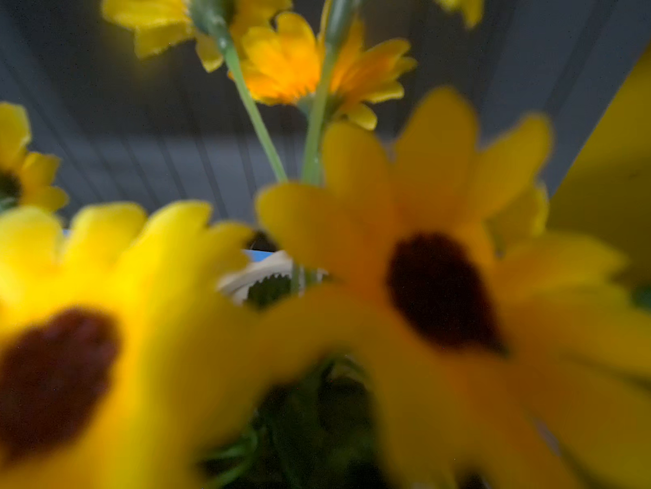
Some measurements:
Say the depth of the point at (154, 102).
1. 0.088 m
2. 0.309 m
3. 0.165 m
2
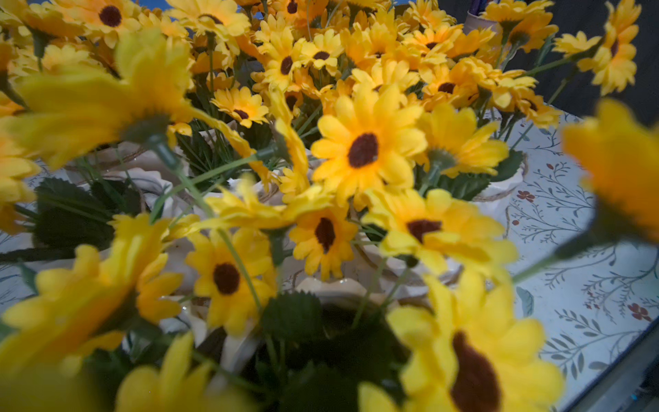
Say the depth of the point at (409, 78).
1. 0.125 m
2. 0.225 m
1
